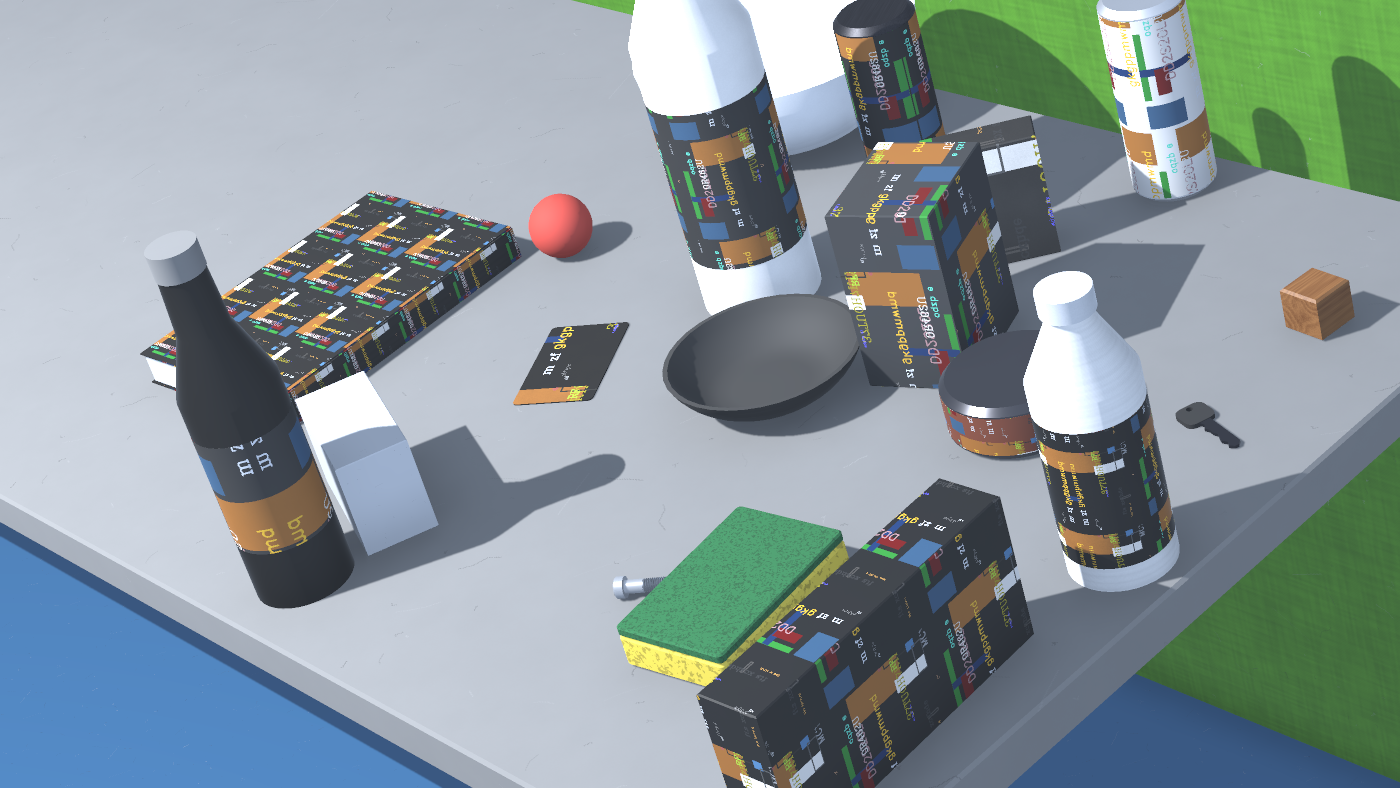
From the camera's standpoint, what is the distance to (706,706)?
55.00 inches

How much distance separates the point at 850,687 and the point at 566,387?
1.542 feet

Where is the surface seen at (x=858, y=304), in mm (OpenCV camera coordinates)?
(92, -52, 1715)

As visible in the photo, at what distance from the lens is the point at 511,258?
6.518ft

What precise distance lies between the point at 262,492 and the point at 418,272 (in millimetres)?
330

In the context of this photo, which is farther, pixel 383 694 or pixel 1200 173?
pixel 1200 173

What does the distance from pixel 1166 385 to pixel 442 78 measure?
0.788 meters

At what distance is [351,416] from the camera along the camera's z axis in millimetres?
1748

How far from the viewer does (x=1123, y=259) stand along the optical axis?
1794mm

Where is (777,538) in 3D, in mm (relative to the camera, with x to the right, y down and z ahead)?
(42, 78, 1596)

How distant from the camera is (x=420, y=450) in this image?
5.967 feet

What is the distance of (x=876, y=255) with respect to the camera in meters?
1.687

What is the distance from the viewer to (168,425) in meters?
1.925

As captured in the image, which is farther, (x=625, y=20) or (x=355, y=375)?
(x=625, y=20)

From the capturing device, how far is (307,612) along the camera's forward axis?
170.2 centimetres

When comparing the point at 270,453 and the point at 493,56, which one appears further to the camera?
the point at 493,56

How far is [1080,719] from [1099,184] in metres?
0.490
